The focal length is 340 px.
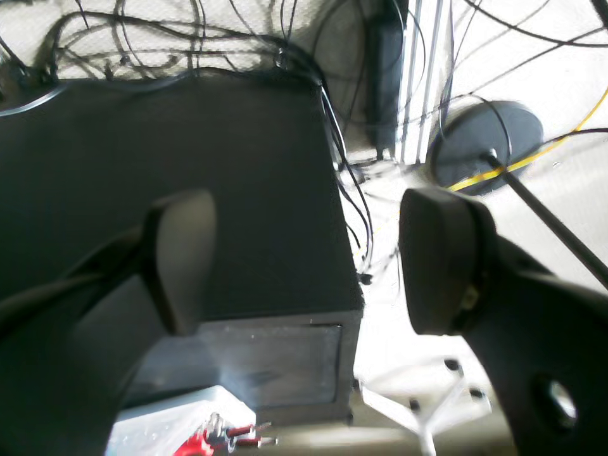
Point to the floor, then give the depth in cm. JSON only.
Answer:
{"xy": [601, 190], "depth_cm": 83.4}

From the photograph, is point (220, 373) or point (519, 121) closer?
point (220, 373)

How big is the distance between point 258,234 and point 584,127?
821mm

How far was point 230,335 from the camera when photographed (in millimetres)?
243

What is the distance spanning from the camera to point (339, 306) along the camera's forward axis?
237 mm

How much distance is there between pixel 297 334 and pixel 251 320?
1.44 inches

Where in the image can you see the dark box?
(125,190)

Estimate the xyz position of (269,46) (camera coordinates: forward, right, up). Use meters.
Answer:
(0.583, -0.057, 0.305)

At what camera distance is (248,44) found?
579 mm

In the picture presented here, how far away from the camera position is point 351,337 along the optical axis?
0.248 meters

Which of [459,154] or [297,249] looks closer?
[297,249]

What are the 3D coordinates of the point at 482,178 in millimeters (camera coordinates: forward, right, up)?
(789, 417, 115)

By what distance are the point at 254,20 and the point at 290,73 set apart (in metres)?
0.096

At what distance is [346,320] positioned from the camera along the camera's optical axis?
23.6 cm

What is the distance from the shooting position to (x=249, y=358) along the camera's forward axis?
0.261m

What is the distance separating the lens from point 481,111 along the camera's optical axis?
703mm

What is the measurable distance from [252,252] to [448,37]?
0.569 metres

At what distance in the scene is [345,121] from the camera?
0.675 m

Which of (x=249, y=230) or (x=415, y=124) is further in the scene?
(x=415, y=124)
